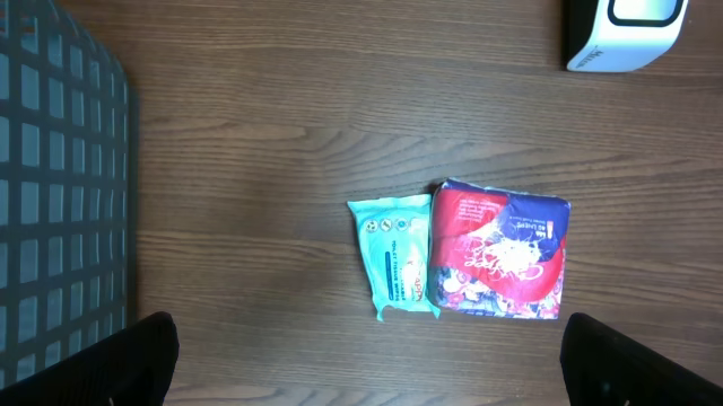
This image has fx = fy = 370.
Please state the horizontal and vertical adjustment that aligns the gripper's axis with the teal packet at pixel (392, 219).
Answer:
right: 30 millimeters and down: 107 millimeters
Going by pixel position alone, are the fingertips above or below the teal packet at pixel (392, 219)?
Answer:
below
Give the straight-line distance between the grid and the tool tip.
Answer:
293 millimeters
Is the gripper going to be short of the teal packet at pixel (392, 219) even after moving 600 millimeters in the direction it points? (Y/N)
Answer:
N
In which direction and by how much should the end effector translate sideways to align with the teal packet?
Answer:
right: 30 millimeters
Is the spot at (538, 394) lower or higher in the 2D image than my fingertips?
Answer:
lower
